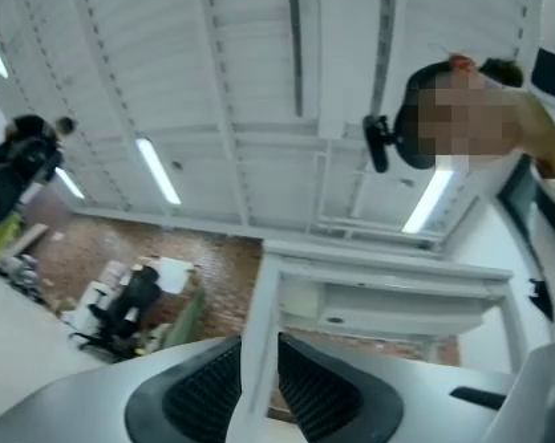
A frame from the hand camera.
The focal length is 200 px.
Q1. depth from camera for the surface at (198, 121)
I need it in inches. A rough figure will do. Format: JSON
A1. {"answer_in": 99}

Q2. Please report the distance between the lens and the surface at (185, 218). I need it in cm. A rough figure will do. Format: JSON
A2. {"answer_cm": 382}

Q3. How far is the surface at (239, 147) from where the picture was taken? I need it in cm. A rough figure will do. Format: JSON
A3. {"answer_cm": 277}

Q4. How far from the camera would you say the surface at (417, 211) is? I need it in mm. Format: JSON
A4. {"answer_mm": 2405}

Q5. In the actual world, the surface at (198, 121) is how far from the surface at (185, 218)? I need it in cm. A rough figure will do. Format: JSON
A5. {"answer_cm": 203}

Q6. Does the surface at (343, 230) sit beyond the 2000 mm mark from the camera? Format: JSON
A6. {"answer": true}

